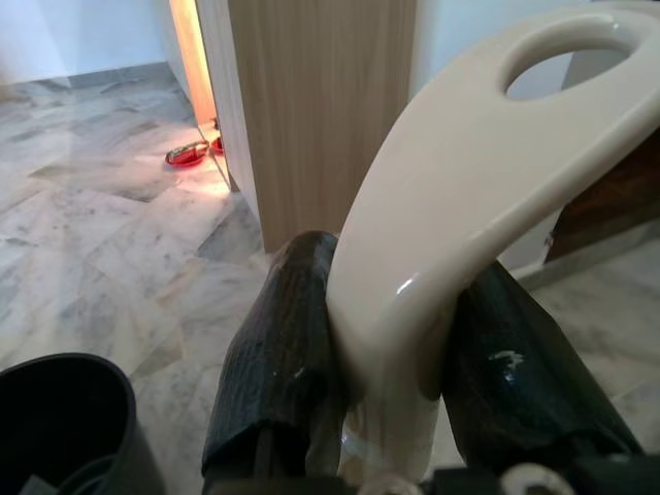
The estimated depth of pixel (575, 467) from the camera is 6.1cm.
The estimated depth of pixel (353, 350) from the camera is 6.1cm.
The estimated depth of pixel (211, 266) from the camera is 115.7cm.
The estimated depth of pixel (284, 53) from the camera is 91.5cm.
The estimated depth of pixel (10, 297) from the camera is 107.9cm.
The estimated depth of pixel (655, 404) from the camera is 83.5cm.
